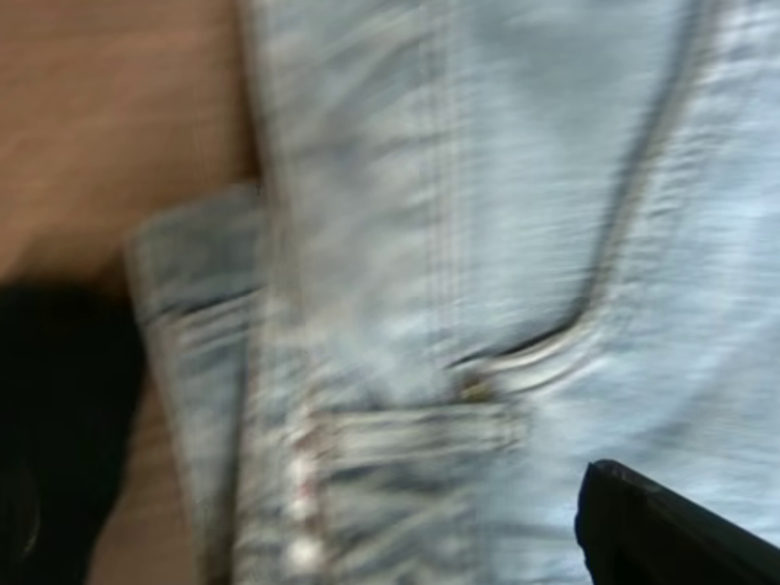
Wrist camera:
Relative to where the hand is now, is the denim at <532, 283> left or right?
Right!

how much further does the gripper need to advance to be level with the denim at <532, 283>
Estimated 8.7 centimeters.

